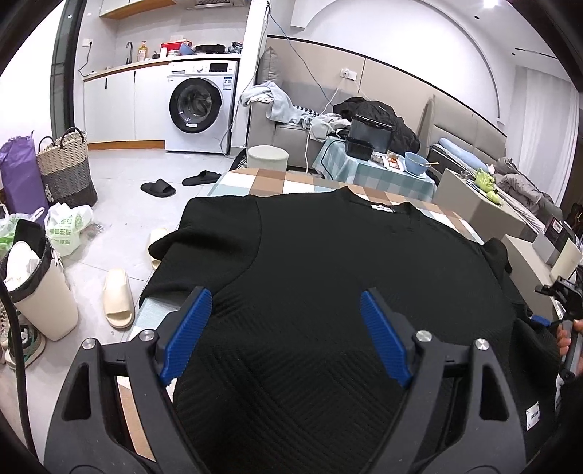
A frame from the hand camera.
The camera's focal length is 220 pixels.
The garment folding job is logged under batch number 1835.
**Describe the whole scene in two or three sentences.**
A black garment is spread over a checkered surface, with two blue gripper fingers reaching in from the bottom of the view. Behind it is a bright, cluttered room with a white front-loading washing machine, piles of cloth and a pale sofa. Slippers lie on the tiled floor to the left, near a woven basket and several bags.

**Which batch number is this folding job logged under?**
Batch number 1835

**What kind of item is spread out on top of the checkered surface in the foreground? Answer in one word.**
Garment

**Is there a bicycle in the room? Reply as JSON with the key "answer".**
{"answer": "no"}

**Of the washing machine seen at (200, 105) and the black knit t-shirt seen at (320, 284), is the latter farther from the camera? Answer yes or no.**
no

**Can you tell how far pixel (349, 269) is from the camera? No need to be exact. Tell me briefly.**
The depth is 0.3 m.

